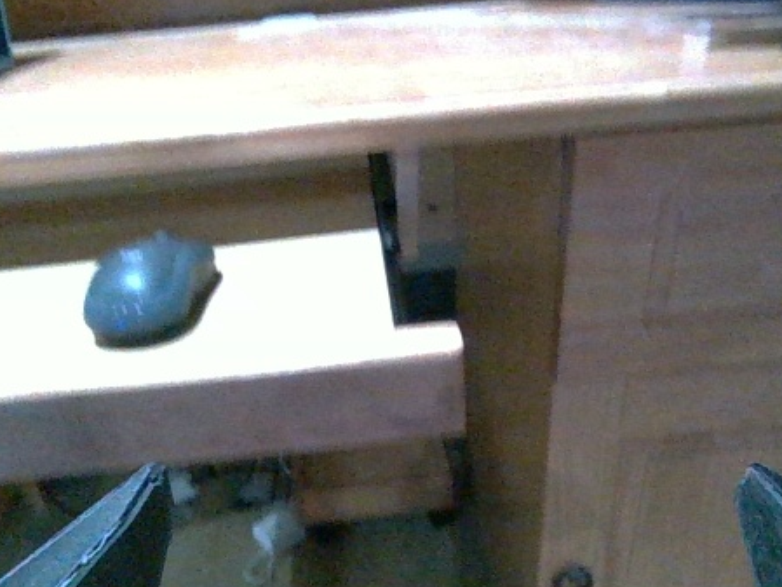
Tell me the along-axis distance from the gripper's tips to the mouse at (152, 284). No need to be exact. 23cm
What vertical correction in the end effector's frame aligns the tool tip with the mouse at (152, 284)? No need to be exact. down: 8cm
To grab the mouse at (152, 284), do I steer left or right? left
